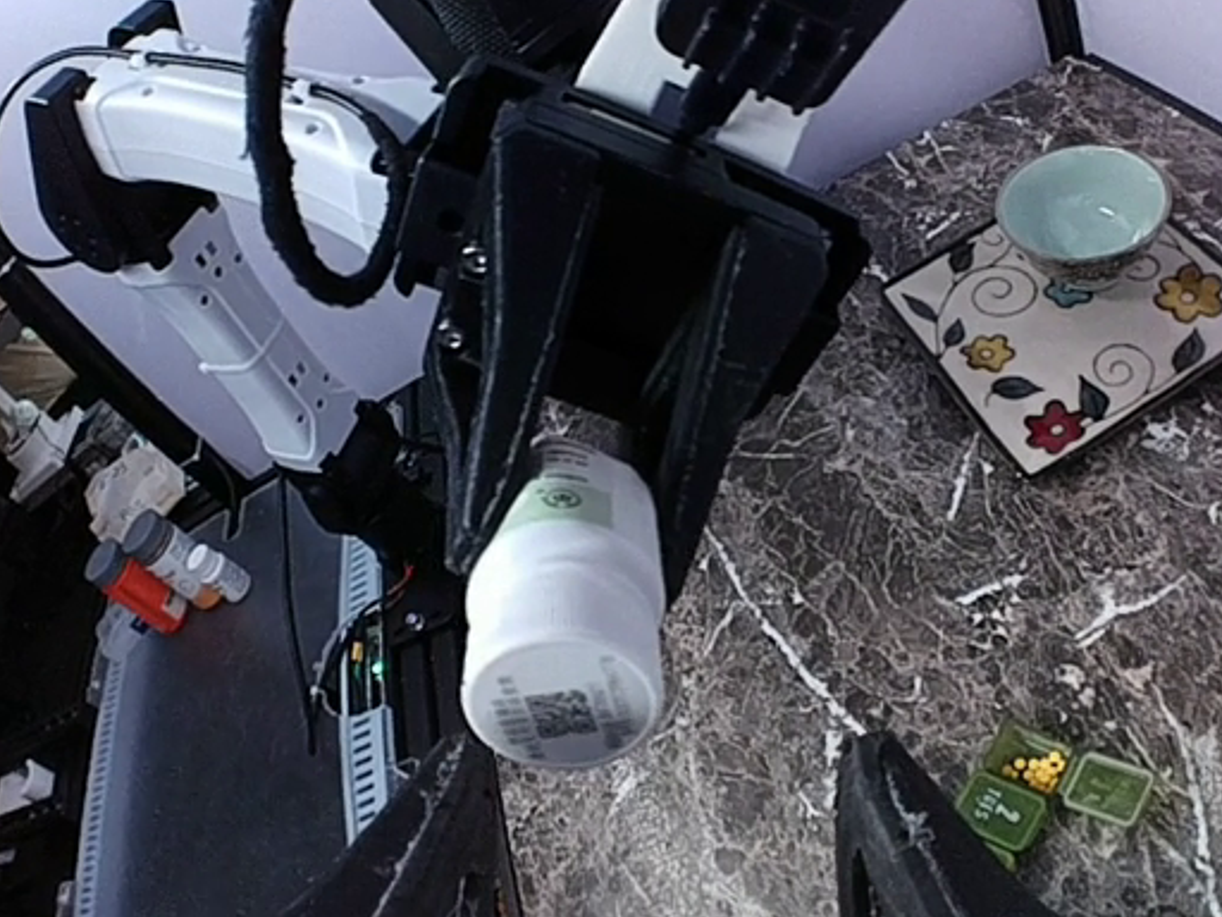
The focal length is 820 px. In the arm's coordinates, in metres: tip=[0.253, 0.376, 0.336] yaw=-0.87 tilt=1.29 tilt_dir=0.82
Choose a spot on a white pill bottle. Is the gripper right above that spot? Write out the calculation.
White pill bottle: pixel (566, 588)
Going straight down, the gripper lands: below the image
Offset right in the image ~ -0.005 m
Offset up in the image ~ 0.020 m
Image right, in the arm's axes = (cos(yaw), sin(yaw)) = (cos(-0.87), sin(-0.87)) = (0.645, -0.764)
Image up, in the arm's axes = (-sin(yaw), cos(yaw)) = (0.764, 0.645)
Move = offset right * image right + offset up * image up = -0.005 * (0.645, -0.764) + 0.020 * (0.764, 0.645) = (0.012, 0.017) m
Target = tip + move = (0.253, 0.376) + (0.012, 0.017) = (0.265, 0.393) m
Length of the move = sqrt(0.012**2 + 0.017**2) = 0.021 m
Lined up (within 0.02 m)? 0.021 >= 0.02, so no
